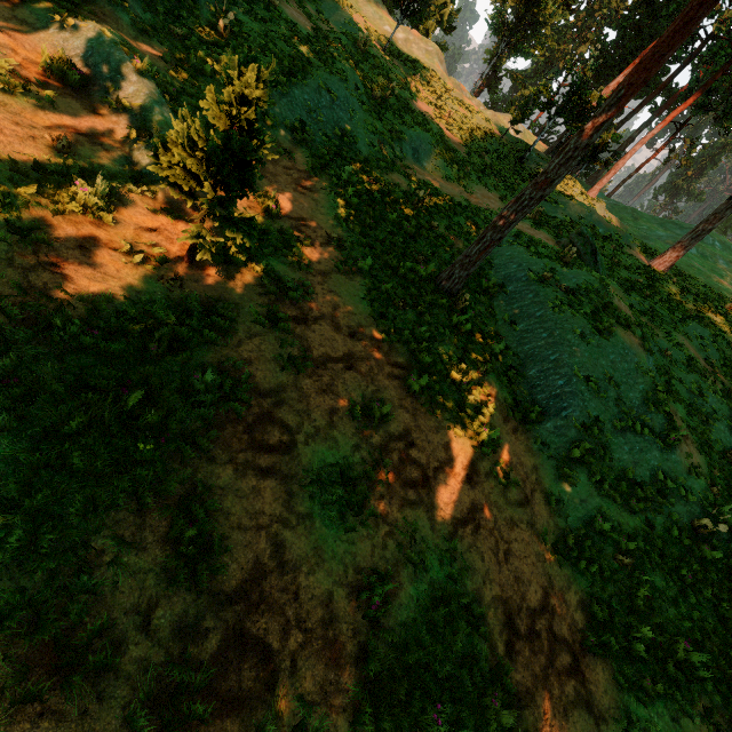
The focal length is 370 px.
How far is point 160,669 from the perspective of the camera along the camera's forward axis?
144 inches

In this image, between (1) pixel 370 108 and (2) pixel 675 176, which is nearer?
(1) pixel 370 108

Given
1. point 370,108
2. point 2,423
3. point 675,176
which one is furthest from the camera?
point 675,176

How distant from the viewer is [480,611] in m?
6.32

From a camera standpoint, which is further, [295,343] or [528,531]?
[528,531]

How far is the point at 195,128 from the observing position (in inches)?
213

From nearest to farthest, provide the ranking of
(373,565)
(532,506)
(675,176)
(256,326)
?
(373,565), (256,326), (532,506), (675,176)

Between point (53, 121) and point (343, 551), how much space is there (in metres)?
9.35

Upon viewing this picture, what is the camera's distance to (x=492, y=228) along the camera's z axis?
10.7 m

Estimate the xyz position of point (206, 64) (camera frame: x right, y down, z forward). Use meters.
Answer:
(-4.69, -8.86, 10.76)

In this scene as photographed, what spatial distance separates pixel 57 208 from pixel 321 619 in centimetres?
744

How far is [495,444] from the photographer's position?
9047 millimetres

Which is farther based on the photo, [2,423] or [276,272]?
[276,272]

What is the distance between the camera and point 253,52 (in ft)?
41.2

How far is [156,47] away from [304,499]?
41.7ft

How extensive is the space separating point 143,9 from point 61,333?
11.5 m

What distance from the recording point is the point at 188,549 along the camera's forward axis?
14.4 feet

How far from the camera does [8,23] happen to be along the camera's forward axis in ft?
24.6

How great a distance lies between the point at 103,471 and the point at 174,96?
31.8 ft

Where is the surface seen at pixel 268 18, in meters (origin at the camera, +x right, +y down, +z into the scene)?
(-3.79, -13.45, 14.18)

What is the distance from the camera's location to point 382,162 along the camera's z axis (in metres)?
15.0

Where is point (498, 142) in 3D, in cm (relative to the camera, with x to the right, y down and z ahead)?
(1025, -1734, 2839)

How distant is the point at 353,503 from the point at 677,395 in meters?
14.6
